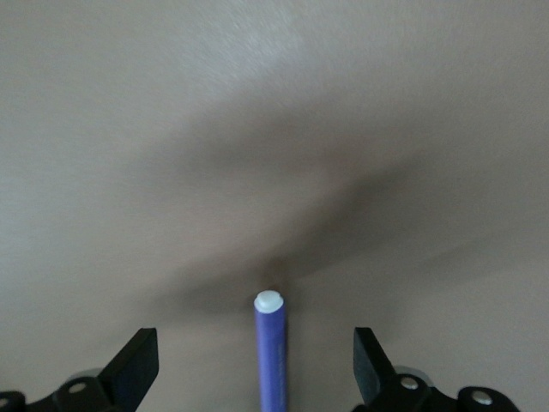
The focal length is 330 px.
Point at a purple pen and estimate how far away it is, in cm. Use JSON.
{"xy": [272, 360], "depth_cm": 18.6}
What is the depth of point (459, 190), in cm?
15.9
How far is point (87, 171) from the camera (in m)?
0.163
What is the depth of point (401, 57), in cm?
14.0
